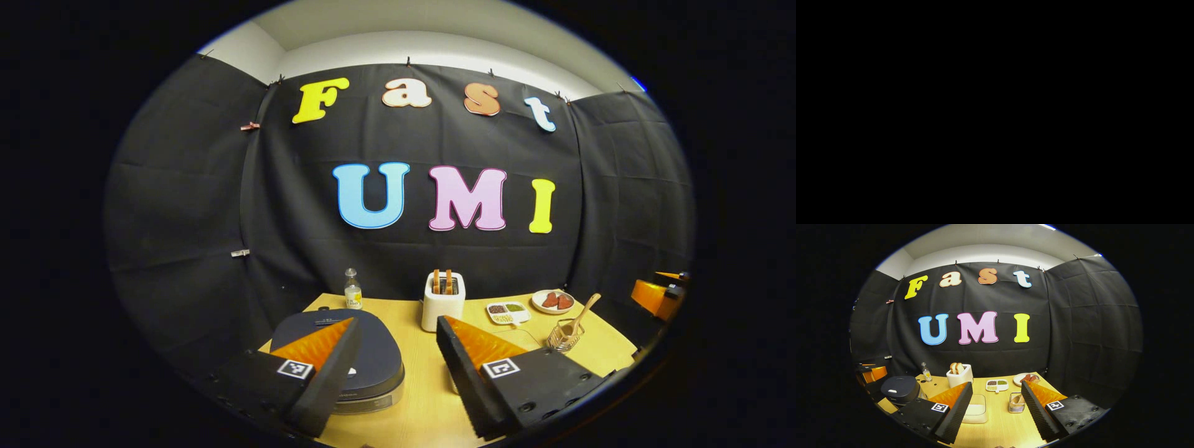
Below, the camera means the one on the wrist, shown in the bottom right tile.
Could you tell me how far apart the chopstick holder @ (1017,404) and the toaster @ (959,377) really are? They're about 367 mm apart.
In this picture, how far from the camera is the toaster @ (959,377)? About 529 mm.
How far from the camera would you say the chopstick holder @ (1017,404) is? Its depth is about 329 mm.
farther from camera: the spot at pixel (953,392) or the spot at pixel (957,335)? The spot at pixel (957,335) is further.
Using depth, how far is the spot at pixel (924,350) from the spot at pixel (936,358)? Roughly 146 mm in a straight line.
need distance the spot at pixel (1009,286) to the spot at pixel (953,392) Close to 1115 mm.
